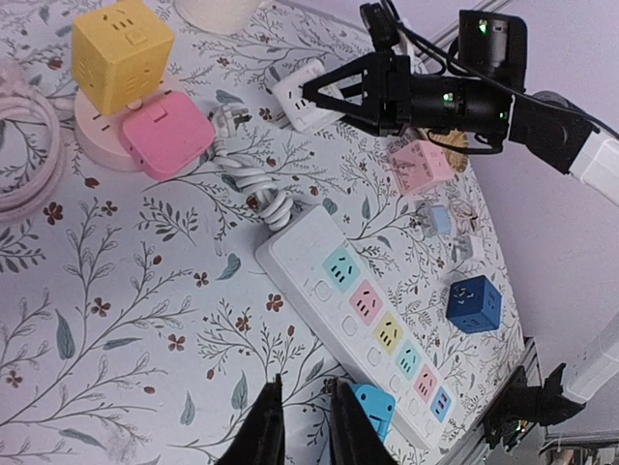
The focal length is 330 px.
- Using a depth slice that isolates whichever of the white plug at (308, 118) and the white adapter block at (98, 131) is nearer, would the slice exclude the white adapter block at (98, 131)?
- no
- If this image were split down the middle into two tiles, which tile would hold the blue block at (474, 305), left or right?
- right
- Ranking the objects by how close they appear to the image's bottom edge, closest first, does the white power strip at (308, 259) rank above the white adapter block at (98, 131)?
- yes
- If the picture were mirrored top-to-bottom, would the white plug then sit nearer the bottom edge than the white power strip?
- yes
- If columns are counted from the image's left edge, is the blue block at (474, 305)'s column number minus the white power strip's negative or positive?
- positive
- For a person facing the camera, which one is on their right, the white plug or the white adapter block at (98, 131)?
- the white adapter block
